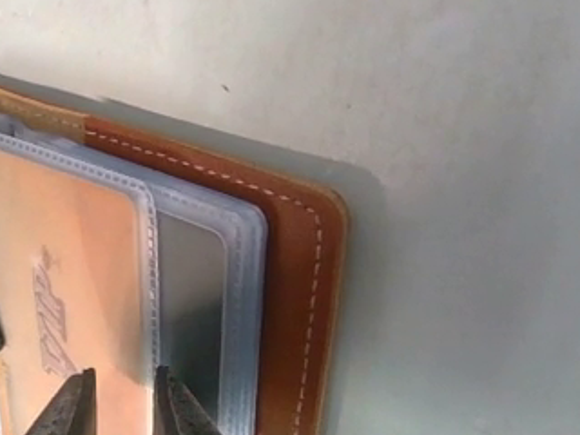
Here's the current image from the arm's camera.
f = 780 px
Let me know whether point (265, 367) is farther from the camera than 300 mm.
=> Nope.
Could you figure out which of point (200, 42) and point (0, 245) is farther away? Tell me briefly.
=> point (0, 245)
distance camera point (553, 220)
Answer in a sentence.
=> The camera is 108 mm from point (553, 220).
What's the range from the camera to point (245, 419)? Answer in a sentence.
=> I'd say 142 mm.
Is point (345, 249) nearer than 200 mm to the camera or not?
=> Yep.
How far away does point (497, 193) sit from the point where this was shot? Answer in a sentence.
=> Its depth is about 111 mm.
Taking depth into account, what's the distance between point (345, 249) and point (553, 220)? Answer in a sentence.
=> I'd say 31 mm.
